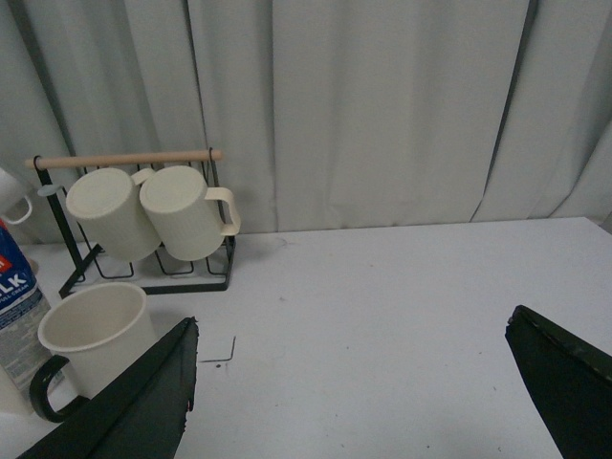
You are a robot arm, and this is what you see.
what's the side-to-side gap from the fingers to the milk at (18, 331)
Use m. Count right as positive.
-0.263
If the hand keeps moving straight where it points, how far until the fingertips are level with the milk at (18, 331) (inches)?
6.6
